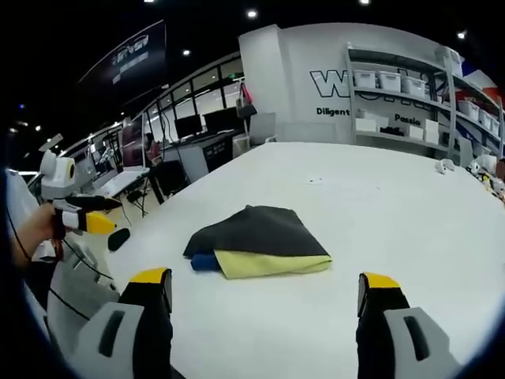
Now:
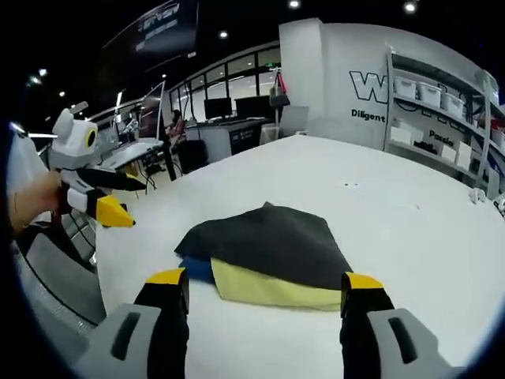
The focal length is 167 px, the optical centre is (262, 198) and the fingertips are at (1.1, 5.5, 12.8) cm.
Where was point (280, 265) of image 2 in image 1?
[266, 246]
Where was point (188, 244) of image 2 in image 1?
[193, 247]
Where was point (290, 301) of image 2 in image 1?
[277, 269]
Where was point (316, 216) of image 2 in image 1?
[287, 209]
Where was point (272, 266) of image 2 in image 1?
[261, 247]
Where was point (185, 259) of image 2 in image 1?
[193, 258]
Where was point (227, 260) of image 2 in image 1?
[228, 249]
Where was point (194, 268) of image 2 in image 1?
[202, 261]
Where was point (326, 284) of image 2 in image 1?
[300, 253]
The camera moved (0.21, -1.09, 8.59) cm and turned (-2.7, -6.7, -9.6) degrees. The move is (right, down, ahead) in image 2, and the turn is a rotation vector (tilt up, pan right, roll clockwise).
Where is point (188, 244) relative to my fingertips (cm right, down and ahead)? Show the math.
In image 1: (193, 247)
Lens distortion: small
Without the rotation = (193, 247) rotated by (2.7, 6.7, 9.6) degrees = (209, 227)
Parallax in x = 209 − 188 = 21 px
Pixels from centre = 209 − 262 = -53 px
Depth = (focal length × move right − pixels from centre × move ahead) / parallax = (167 × 0.21 − (-53) × 8.59) / 21 = (35.07 − (-455.27)) / 21 = 490.34 / 21 = 23.3 cm
Right of the camera ≈ -11.5 cm
Down from the camera ≈ 7.2 cm
From the fingertips = (right, down, depth) − fingertips = (-11.5, 7.2, 23.3) − (1.1, 5.5, 12.8) = (-12.6, 1.7, 10.5) cm
Between the fingers? no
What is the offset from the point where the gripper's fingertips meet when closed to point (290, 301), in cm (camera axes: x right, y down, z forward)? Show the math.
In image 1: (277, 269)
Lens distortion: too large to triangulate
Depth ≈ 16.4 cm
Right of the camera ≈ 3.3 cm
Down from the camera ≈ 11.9 cm
From the fingertips = (right, down, depth) − fingertips = (3.3, 11.9, 16.4) − (1.1, 5.5, 12.8) = (2.2, 6.4, 3.6) cm
Between the fingers? no
